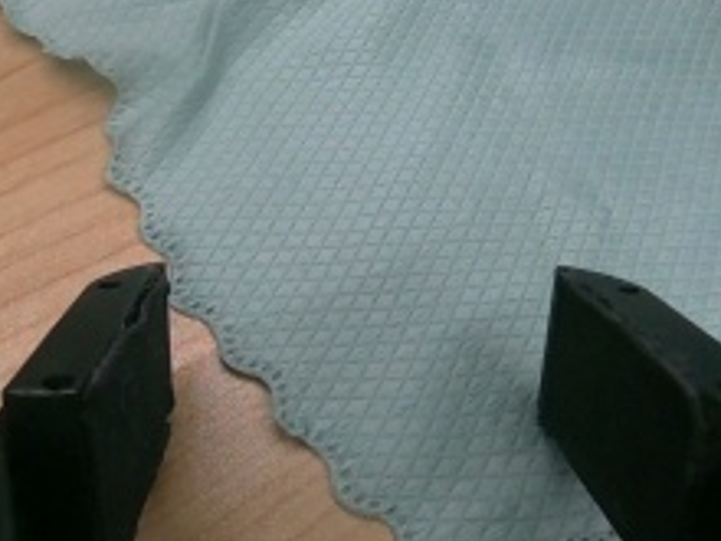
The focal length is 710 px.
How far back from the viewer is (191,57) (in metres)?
0.144

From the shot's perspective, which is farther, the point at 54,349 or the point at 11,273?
the point at 11,273

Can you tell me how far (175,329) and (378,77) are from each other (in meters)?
0.067

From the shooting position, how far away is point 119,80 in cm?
13.9

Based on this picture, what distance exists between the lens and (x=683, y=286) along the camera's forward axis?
0.125 m

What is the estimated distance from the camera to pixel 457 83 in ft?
0.478

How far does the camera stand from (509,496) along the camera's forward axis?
103 mm

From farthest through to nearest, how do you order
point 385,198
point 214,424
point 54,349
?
1. point 385,198
2. point 214,424
3. point 54,349

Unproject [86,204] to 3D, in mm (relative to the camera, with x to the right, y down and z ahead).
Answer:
(-49, -12, 123)

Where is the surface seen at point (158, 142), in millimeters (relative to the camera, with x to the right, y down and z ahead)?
(-38, -24, 131)

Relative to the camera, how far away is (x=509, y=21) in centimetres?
15.6

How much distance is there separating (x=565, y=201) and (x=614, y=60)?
4.0 centimetres

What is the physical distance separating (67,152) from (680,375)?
0.108 metres

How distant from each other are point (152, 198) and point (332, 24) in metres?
0.057

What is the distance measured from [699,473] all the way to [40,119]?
0.122 metres

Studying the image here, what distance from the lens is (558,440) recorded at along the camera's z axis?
0.101 metres

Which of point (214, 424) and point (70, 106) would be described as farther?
point (70, 106)

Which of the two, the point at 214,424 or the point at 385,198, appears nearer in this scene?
the point at 214,424

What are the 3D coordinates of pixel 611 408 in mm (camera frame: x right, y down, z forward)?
(27, 15, 80)

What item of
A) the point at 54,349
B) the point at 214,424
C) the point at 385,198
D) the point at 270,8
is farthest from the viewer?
the point at 270,8

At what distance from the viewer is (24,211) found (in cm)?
12.1

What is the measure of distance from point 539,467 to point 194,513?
0.163ft

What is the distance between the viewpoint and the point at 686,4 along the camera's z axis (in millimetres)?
161
